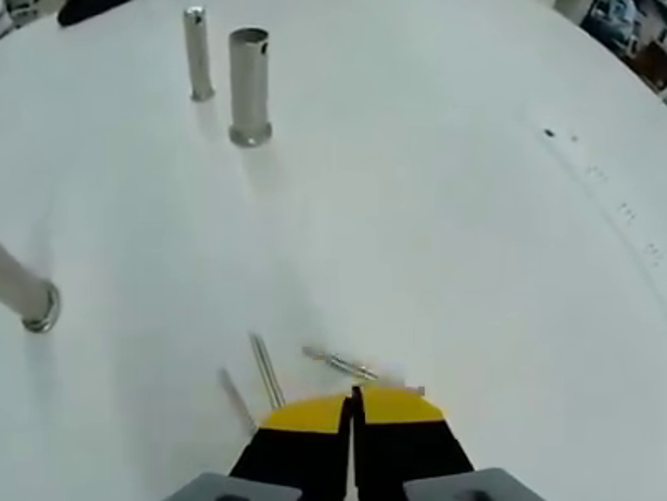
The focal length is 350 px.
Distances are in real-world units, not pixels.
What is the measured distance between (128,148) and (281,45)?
0.159 meters

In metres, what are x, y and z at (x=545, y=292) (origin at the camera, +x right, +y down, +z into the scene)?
(0.116, 0.025, 0.168)

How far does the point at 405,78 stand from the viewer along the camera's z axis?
0.832 feet

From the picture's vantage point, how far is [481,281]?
16.6 cm

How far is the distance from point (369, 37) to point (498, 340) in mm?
285

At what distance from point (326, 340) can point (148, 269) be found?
87 mm

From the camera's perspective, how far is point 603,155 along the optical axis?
25.5 cm

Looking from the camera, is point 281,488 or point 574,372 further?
point 574,372

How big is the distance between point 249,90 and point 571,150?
263 mm

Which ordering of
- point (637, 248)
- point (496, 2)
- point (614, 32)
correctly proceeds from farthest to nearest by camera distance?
1. point (614, 32)
2. point (496, 2)
3. point (637, 248)

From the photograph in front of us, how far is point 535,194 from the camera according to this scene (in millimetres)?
206

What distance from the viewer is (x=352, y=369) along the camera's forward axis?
0.452 ft

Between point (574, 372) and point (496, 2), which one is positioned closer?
point (574, 372)

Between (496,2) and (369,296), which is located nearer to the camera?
(369,296)

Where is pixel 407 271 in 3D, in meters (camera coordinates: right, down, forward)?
(0.035, 0.010, 0.164)

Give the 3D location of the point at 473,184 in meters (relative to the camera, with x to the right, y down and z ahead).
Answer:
(0.086, -0.040, 0.201)

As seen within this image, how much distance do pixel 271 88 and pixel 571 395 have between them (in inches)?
10.41

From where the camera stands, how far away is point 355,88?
0.236 metres

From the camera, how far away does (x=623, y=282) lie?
17.9cm

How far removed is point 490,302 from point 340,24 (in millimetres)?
294

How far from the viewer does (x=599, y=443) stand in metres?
0.124

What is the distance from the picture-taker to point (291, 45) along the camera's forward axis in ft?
0.855

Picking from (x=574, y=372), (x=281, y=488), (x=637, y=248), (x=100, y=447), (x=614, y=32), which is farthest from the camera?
(x=614, y=32)
